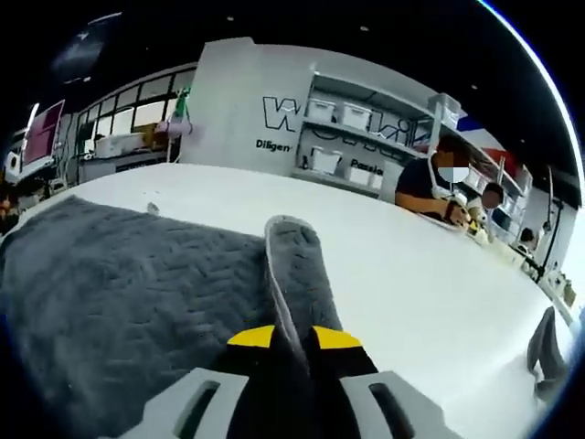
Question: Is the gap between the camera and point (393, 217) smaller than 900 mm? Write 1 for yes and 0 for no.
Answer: 1

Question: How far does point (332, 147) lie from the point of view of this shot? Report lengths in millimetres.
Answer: 2351 mm

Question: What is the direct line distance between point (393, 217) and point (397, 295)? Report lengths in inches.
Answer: 18.4 in

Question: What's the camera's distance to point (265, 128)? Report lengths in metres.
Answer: 2.297 m

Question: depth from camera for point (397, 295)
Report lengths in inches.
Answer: 8.0 in

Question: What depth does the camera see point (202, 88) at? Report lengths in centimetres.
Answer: 188.8 cm

